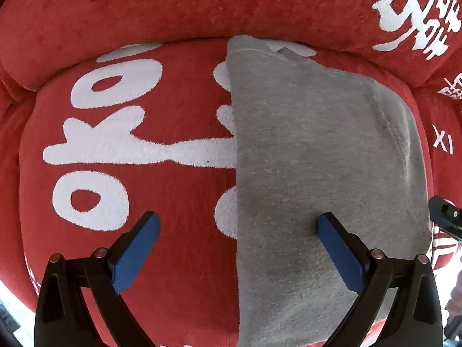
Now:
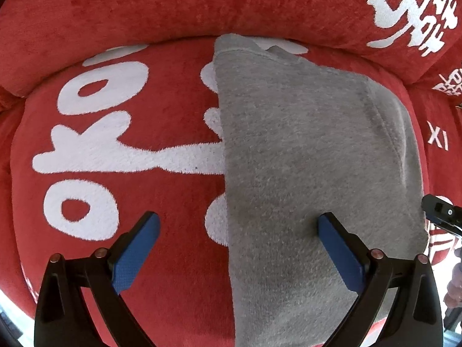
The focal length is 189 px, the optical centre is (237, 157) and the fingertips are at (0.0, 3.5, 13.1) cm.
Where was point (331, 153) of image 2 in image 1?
[337, 149]
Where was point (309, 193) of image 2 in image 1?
[316, 186]
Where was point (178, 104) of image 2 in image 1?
[191, 101]
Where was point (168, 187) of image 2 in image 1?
[179, 179]
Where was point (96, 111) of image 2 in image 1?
[110, 105]
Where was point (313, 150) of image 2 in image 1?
[320, 146]
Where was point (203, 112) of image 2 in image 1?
[216, 109]
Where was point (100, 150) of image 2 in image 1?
[113, 143]
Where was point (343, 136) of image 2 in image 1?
[349, 134]
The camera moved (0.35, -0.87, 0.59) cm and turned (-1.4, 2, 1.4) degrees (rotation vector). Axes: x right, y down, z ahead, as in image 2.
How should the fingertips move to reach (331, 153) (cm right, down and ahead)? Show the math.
Match in image 1: (337, 149)
Lens distortion: noticeable, but triangulation still works here
With the camera's turn undone = (337, 149) rotated by (1.4, -2, -1.4) degrees = (329, 142)
Shift in y = 142 - 153 = -11 px
Pixels from centre = 142 - 157 = -15 px
Depth = (focal length × move down - pixels from centre × move ahead) / shift = (189 × (-0.87) - (-15) × 0.59) / (-11) = (-164.43 - (-8.85)) / (-11) = -155.58 / (-11) = 14.1 cm
Right of the camera ≈ 7.8 cm
Down from the camera ≈ -0.3 cm
Offset = (right, down, depth) - fingertips = (7.8, -0.3, 14.1) - (0.0, 3.5, 13.1) = (7.8, -3.8, 1.0) cm
Between the fingers? no
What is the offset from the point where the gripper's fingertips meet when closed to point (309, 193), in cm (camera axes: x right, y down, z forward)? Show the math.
Match in image 1: (316, 186)
Lens distortion: small
With the camera's turn undone = (316, 186) rotated by (1.4, -2, -1.4) degrees = (309, 179)
Shift in y = 179 - 193 = -14 px
Pixels from centre = 179 - 157 = 22 px
Depth = (focal length × move down - pixels from centre × move ahead) / shift = (189 × (-0.87) - 22 × 0.59) / (-14) = (-164.43 - 12.98) / (-14) = -177.41 / (-14) = 12.7 cm
Right of the camera ≈ 5.2 cm
Down from the camera ≈ 2.6 cm
Offset = (right, down, depth) - fingertips = (5.2, 2.6, 12.7) - (0.0, 3.5, 13.1) = (5.2, -0.9, -0.4) cm
Between the fingers? no
